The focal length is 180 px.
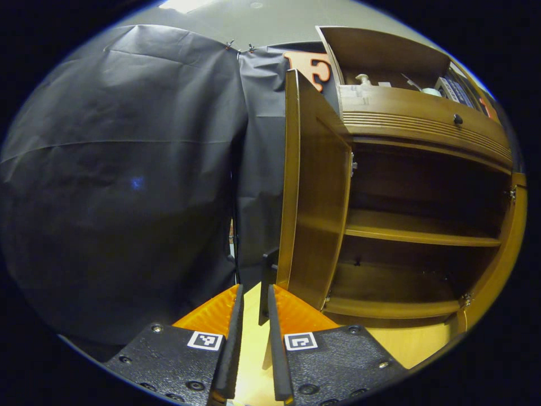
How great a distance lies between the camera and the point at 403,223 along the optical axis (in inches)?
15.25

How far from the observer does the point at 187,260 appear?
54.6 cm

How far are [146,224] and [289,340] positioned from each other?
0.458 meters

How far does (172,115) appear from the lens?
394 mm

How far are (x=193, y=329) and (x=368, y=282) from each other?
62.3 centimetres

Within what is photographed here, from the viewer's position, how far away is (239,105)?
0.593 metres

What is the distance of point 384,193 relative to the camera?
53.3cm

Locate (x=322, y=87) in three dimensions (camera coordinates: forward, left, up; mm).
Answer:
(625, -238, 581)

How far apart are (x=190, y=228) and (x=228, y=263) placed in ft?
0.996

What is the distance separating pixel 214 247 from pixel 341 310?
51.3 cm

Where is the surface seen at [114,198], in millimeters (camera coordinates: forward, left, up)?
(292, 347, 14)

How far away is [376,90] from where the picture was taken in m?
0.258

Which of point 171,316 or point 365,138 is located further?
point 171,316

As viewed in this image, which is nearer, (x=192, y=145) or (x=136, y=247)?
(x=136, y=247)

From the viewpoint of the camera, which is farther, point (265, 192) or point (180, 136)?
point (265, 192)

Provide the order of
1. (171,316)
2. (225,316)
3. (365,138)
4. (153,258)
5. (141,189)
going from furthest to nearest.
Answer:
1. (171,316)
2. (153,258)
3. (141,189)
4. (365,138)
5. (225,316)

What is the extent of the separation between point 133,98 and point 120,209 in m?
0.324

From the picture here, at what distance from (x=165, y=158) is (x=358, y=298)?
707 mm

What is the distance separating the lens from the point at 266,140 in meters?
0.655

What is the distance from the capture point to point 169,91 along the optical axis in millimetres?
371

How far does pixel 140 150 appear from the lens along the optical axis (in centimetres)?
33.3

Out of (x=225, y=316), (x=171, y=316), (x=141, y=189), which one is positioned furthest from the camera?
(x=171, y=316)

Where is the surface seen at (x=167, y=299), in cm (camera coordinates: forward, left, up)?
(50.4, 38.0, -41.0)
